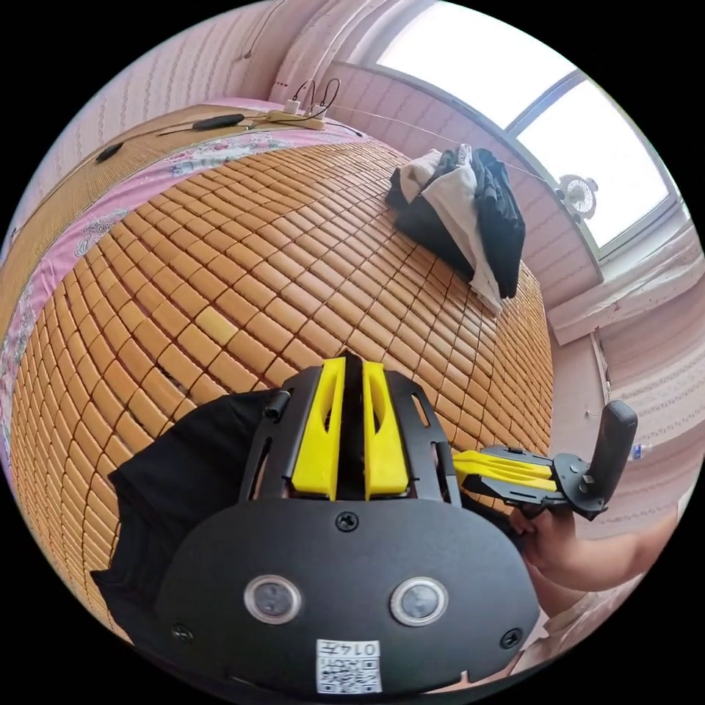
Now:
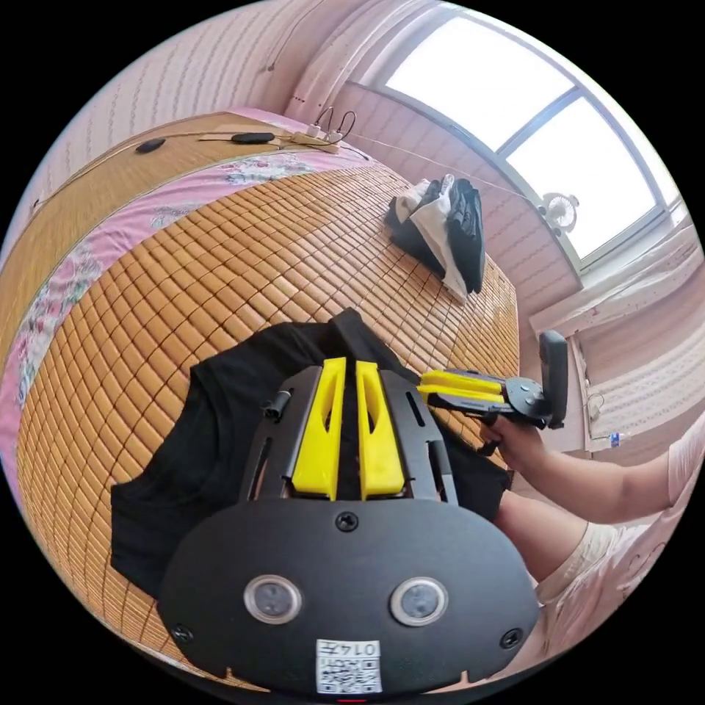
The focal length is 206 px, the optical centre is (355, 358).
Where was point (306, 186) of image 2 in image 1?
[274, 163]
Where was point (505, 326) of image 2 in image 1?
[537, 334]
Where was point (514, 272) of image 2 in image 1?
[531, 262]
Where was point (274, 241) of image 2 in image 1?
[210, 246]
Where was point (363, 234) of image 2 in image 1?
[355, 219]
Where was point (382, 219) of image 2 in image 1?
[381, 199]
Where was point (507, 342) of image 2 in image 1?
[540, 355]
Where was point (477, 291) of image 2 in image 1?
[512, 294]
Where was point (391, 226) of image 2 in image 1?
[394, 208]
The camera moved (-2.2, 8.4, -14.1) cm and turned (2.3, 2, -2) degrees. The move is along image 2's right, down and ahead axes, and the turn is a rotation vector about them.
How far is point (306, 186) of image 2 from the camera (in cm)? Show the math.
Match in image 1: (274, 163)
Lens distortion: too large to triangulate
Estimated depth ≈ 42.6 cm
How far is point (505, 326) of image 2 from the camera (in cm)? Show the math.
Match in image 1: (537, 334)
Lens distortion: too large to triangulate
Estimated depth ≈ 62.5 cm
